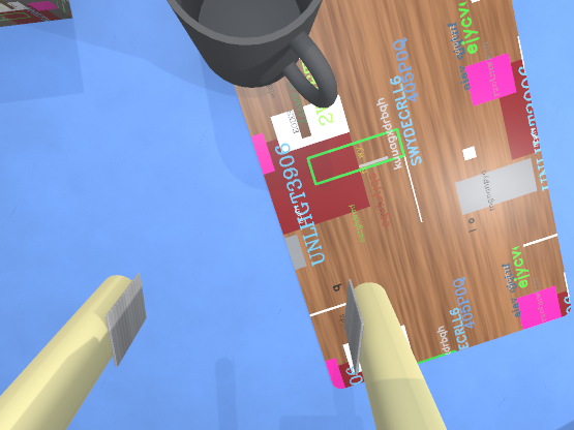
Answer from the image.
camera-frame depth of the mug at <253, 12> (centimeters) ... 24.1
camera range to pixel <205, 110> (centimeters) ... 25.5
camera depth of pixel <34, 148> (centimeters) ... 25.1
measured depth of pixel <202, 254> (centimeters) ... 27.4
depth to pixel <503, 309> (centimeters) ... 29.9
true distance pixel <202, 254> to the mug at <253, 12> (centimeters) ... 18.0
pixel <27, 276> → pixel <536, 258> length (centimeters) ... 40.4
